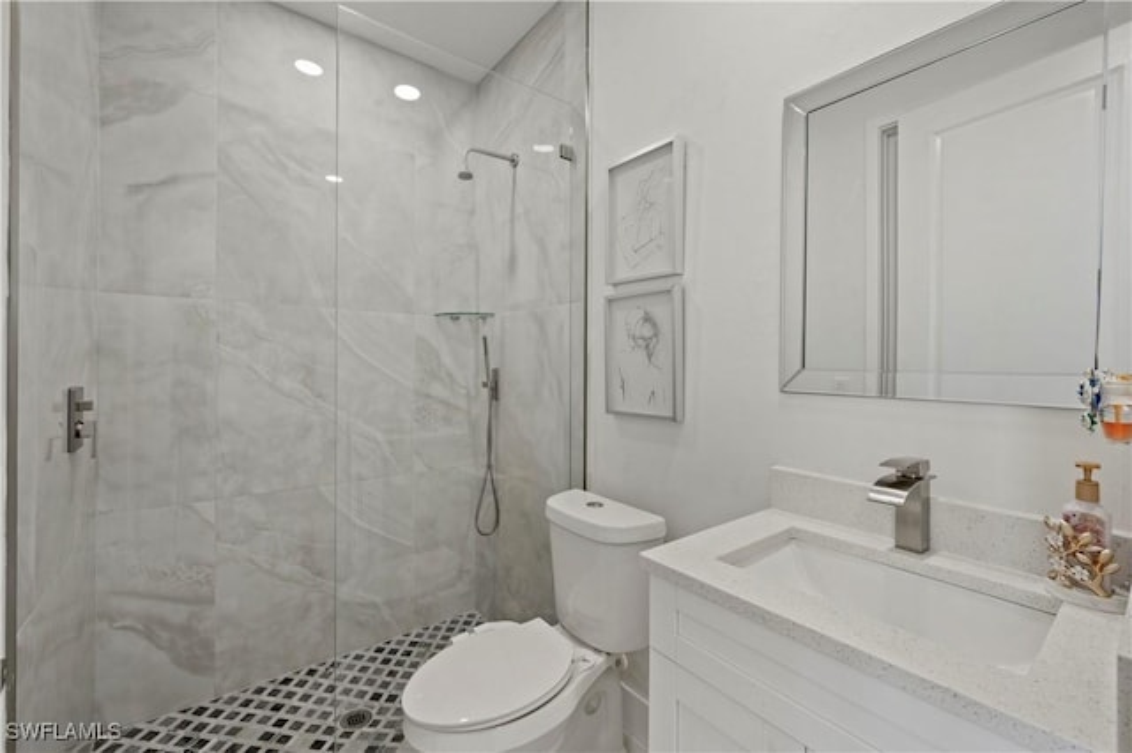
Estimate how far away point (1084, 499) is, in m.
0.766
